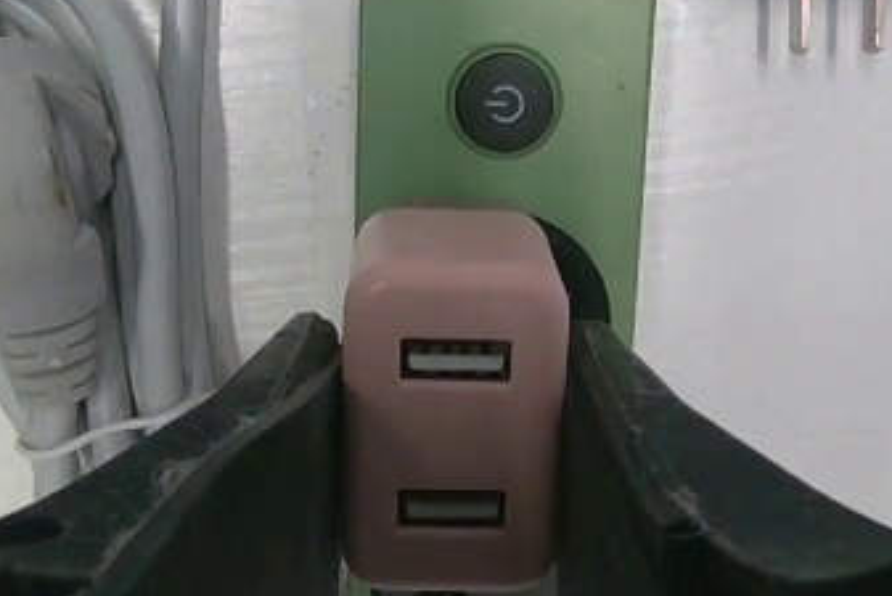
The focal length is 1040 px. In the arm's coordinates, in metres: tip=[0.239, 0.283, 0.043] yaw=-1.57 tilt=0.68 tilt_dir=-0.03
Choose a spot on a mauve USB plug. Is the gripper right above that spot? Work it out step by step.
Mauve USB plug: at (453, 470)
Going straight down, the gripper lands at: (452, 339)
Gap right in the image ≈ 0.000 m
Gap up in the image ≈ -0.007 m
Image right, in the arm's axes = (cos(yaw), sin(yaw)) = (cos(-1.57), sin(-1.57)) = (0.001, -1.000)
Image up, in the arm's axes = (-sin(yaw), cos(yaw)) = (1.000, 0.001)
Move = gap right × image right + gap up × image up = 0.000 × (0.001, -1.000) + (-0.007) × (1.000, 0.001) = (-0.007, 0.000) m
Goal = tip + move = (0.239, 0.283) + (-0.007, 0.000) = (0.232, 0.283) m
Distance to move = √((-0.007)² + 0.000²) = 0.007 m
Lined up (within 0.02 m)? 0.007 < 0.02, so yes
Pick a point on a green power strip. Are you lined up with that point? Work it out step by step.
Green power strip: at (504, 6)
Going straight down, the gripper lands at: (452, 339)
Gap right in the image ≈ 0.008 m
Gap up in the image ≈ 0.047 m
Image right, in the arm's axes = (cos(yaw), sin(yaw)) = (cos(-1.57), sin(-1.57)) = (0.001, -1.000)
Image up, in the arm's axes = (-sin(yaw), cos(yaw)) = (1.000, 0.001)
Move = gap right × image right + gap up × image up = 0.008 × (0.001, -1.000) + 0.047 × (1.000, 0.001) = (0.047, -0.008) m
Goal = tip + move = (0.239, 0.283) + (0.047, -0.008) = (0.286, 0.275) m
Distance to move = √(0.047² + (-0.008)²) = 0.048 m
Lined up (within 0.02 m)? 0.048 ≥ 0.02, so no
